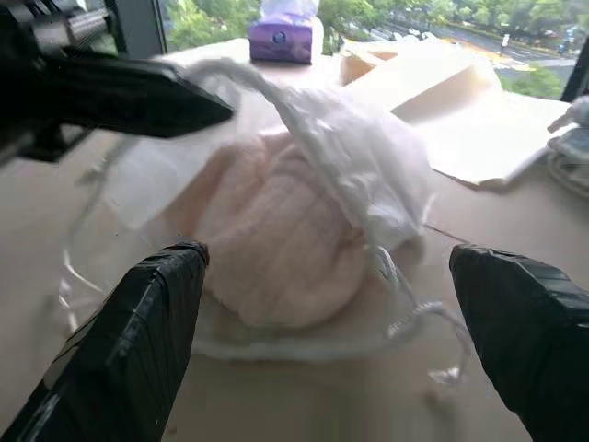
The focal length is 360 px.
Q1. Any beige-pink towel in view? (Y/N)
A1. Y

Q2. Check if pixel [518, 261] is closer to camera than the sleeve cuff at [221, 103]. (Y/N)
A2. The camera can't see the sleeve cuff from here.

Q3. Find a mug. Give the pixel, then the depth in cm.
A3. This photo doesn't show any mug.

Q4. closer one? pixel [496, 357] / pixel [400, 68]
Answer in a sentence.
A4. That would be pixel [496, 357].

